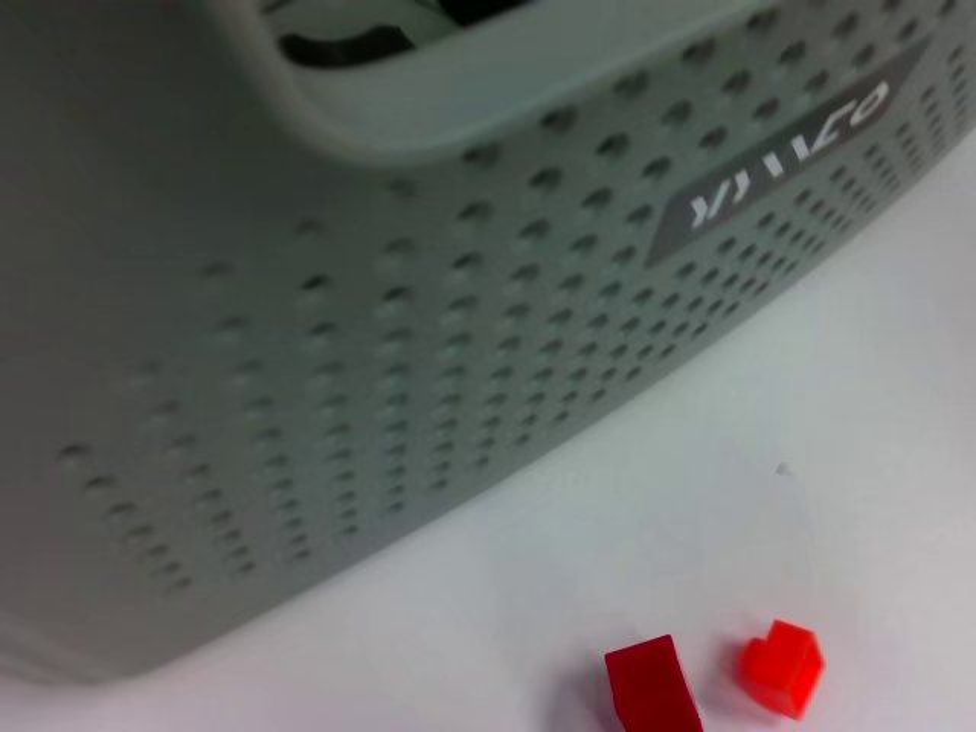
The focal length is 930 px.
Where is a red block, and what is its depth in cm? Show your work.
Pixel: (781, 667)
Opposite edges: (744, 651), (816, 681)
Apparent span = √((816 - 744)² + (681 - 651)²) = 78 px
Actual span ≈ 1.7 cm
Depth = focal length · actual span / apparent span = 930 · 1.7 / 78 = 20.3 cm
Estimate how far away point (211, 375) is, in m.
0.102
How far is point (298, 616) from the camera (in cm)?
21.4
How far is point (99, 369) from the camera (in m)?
0.090
